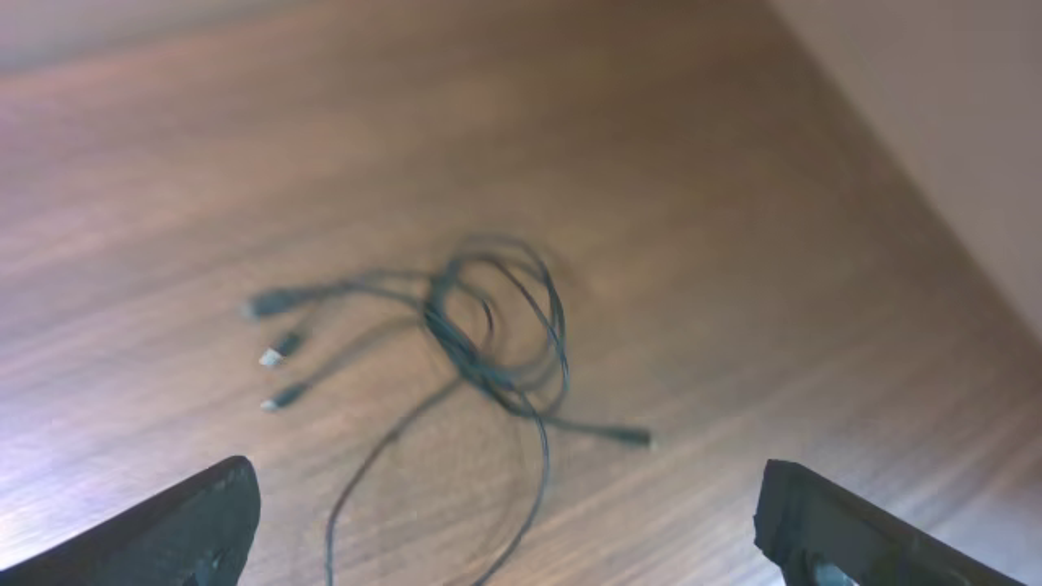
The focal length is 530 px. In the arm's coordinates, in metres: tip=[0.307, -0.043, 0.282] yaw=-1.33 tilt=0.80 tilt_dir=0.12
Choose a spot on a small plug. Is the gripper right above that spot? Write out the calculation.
Small plug: pixel (287, 344)
Where the gripper would land: (462, 491)
Offset right in the picture: about -0.134 m
Offset up in the picture: about 0.101 m
Picture right, in the arm's axes = (cos(yaw), sin(yaw)) = (cos(-1.33), sin(-1.33)) = (0.238, -0.971)
Picture up, in the arm's axes = (-sin(yaw), cos(yaw)) = (0.971, 0.238)
Move = offset right * picture right + offset up * picture up = -0.134 * (0.238, -0.971) + 0.101 * (0.971, 0.238) = (0.066, 0.154) m
New position = tip + move = (0.307, -0.043) + (0.066, 0.154) = (0.373, 0.111) m
Distance to move = sqrt(0.066^2 + 0.154^2) = 0.168 m
Lined up (within 0.02 m)? 0.168 >= 0.02, so no
